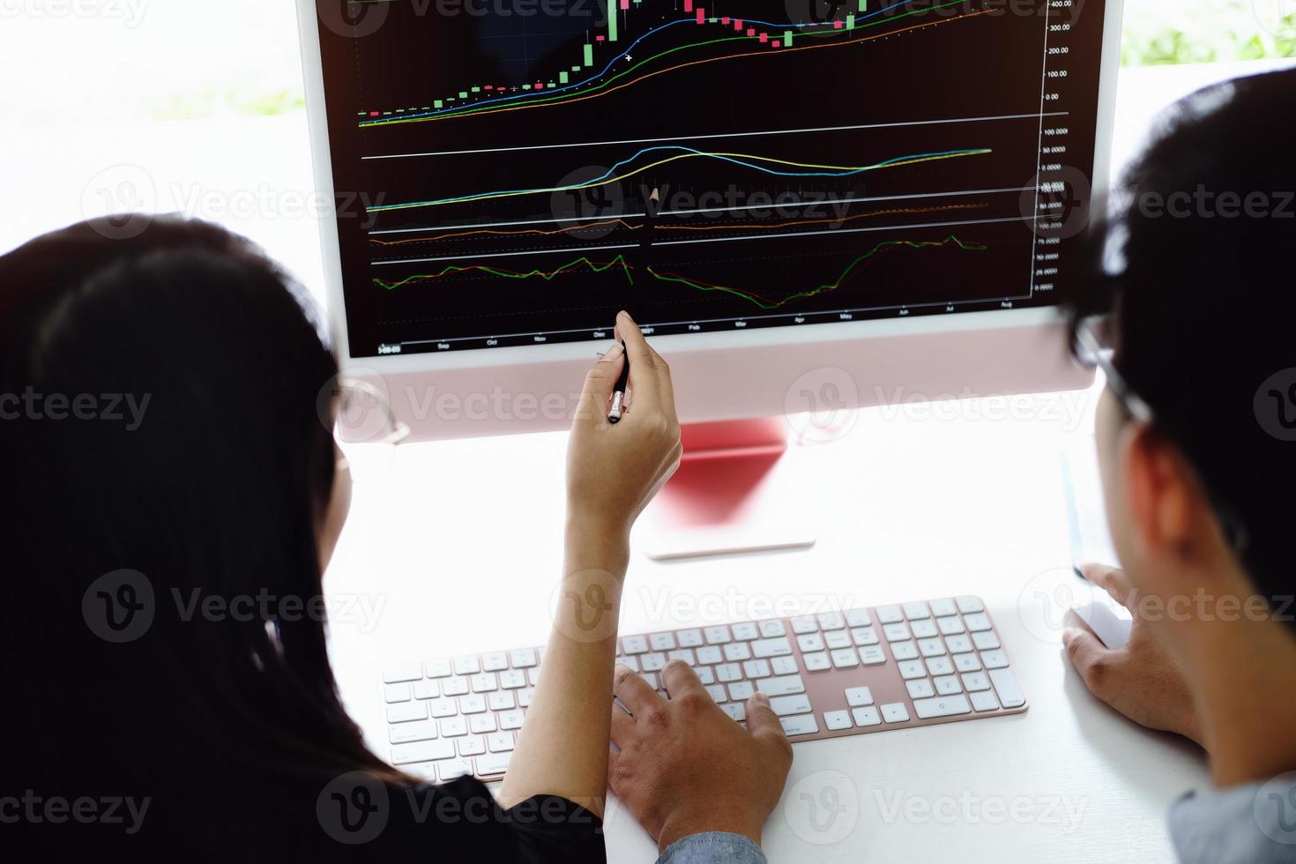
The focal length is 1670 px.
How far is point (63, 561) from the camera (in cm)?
80.5
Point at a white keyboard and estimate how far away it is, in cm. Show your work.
Location: (730, 668)
Edge pixels: (388, 715), (1004, 653)
Span in pixels = sqrt((1004 - 388)^2 + (715 - 653)^2) = 619 px
True span: about 39.6 cm
Depth = focal length * true span / span in pixels = 1670 * 39.6 / 619 = 106.8 cm
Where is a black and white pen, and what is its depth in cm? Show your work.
Location: (620, 390)
Edge pixels: (614, 422), (623, 339)
Span in pixels = sqrt((623 - 614)^2 + (422 - 339)^2) = 83 px
True span: about 5.3 cm
Depth = focal length * true span / span in pixels = 1670 * 5.3 / 83 = 106.6 cm
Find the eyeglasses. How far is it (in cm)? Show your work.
Location: (1108, 367)
Edge pixels: (1080, 320), (1143, 422)
Span in pixels = sqrt((1143 - 1080)^2 + (422 - 320)^2) = 120 px
True span: about 5.9 cm
Depth = focal length * true span / span in pixels = 1670 * 5.9 / 120 = 82.1 cm
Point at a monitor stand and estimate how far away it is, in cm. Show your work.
Location: (728, 494)
Edge pixels: (645, 549), (789, 455)
Span in pixels = sqrt((789 - 645)^2 + (549 - 455)^2) = 172 px
True span: about 12.9 cm
Depth = focal length * true span / span in pixels = 1670 * 12.9 / 172 = 125.2 cm
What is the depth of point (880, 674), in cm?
107.3
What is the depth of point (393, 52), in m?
1.033
